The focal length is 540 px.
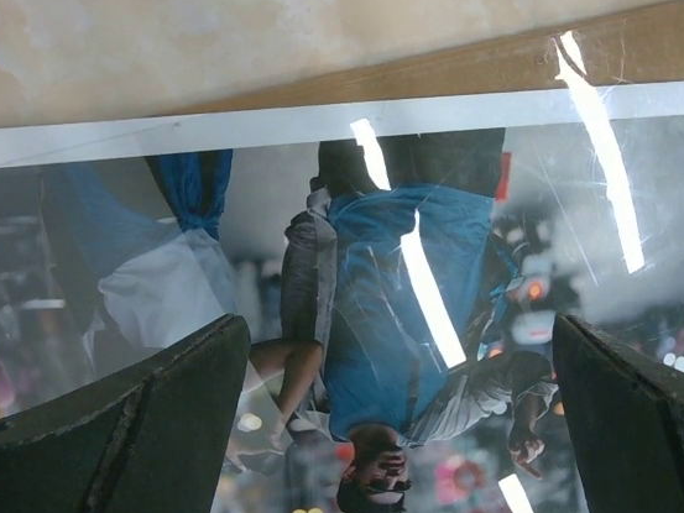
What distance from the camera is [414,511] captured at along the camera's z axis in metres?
0.301

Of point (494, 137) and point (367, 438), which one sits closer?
point (494, 137)

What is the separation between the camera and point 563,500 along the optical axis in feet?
0.993

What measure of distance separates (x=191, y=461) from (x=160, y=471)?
0.045 ft

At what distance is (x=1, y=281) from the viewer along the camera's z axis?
0.861ft

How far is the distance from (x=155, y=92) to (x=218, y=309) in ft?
0.339

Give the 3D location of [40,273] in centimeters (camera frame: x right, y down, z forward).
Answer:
(-13.9, 0.8, 26.2)

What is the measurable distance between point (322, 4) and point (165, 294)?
153mm

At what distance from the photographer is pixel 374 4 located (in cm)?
23.6

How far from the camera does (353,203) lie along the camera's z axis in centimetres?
25.6

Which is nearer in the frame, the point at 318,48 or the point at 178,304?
the point at 318,48

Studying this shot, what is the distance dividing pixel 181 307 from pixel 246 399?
0.191ft

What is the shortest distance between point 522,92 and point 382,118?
0.223 feet

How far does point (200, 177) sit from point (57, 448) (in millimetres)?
192

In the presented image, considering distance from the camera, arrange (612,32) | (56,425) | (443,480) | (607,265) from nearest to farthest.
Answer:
1. (56,425)
2. (612,32)
3. (607,265)
4. (443,480)

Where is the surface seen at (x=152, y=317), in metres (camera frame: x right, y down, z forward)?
(-0.090, 0.029, 0.268)

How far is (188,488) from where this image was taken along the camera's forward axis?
112 millimetres

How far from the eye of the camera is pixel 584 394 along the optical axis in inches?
4.57

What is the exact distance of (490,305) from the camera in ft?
0.890

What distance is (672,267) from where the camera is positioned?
270 millimetres

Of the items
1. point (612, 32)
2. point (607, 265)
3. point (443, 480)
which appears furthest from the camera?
point (443, 480)

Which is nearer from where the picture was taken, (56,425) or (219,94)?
(56,425)

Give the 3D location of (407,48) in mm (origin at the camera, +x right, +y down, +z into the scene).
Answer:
(30, -95, 241)
